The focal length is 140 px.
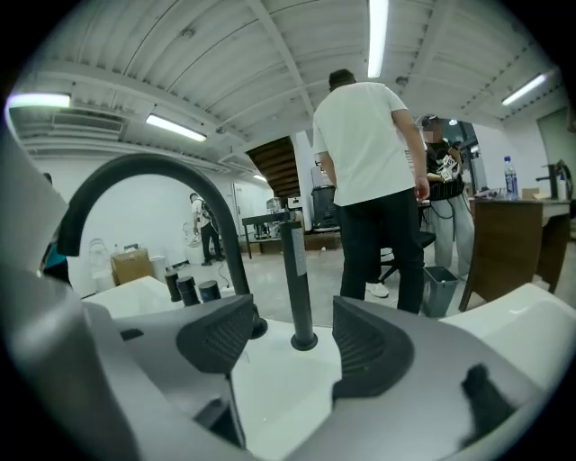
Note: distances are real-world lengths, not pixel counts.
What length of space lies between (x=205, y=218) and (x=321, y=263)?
266.8 centimetres

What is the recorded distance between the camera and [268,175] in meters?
4.36

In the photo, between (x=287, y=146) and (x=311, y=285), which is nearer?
(x=311, y=285)

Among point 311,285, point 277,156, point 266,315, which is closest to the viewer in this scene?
point 266,315

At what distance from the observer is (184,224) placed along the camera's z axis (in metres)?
2.94

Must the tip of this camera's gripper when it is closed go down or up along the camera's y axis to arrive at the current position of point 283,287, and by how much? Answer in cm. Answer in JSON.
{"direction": "down", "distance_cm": 62.4}

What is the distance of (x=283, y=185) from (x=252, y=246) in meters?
2.54

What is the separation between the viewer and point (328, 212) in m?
2.95

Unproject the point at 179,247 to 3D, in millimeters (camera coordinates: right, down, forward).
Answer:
(-2751, 437, 2804)

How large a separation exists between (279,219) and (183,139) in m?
2.98

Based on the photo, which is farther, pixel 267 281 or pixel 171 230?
pixel 171 230

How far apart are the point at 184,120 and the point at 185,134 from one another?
0.39 metres

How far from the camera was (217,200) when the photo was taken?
160mm

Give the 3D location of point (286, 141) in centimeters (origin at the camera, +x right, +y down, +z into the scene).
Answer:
(-10.4, -235.1, 326.5)

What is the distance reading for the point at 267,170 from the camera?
4.16 meters

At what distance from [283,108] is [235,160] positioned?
2.36m

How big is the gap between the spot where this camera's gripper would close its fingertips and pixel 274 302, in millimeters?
1313

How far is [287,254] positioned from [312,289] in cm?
139.8

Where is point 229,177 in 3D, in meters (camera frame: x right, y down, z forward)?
(-2.250, -1.896, 4.546)

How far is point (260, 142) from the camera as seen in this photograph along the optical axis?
2.99 meters

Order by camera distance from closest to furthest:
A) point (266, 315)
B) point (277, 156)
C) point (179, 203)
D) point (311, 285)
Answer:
point (266, 315) → point (311, 285) → point (179, 203) → point (277, 156)

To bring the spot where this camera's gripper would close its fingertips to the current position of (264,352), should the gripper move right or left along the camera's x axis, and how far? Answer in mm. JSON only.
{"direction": "left", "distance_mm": 37}

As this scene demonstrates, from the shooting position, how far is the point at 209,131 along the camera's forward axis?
2.35 metres

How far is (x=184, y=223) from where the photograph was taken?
2945 millimetres

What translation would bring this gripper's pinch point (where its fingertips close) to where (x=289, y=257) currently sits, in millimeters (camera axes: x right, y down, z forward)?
(6, -20, 53)

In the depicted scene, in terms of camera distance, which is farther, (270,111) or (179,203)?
(179,203)

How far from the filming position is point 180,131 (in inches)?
65.60
